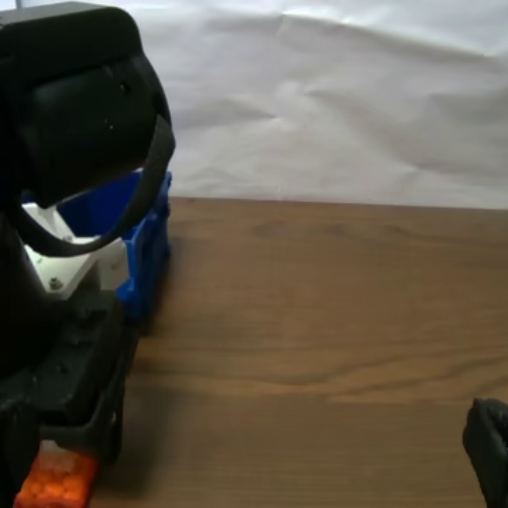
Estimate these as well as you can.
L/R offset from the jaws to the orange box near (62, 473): Left 10.6 cm
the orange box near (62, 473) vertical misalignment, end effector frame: Down 14.5 cm
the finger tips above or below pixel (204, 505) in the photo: Above
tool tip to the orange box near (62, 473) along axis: 8.7 cm
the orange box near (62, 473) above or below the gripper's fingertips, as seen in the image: Below
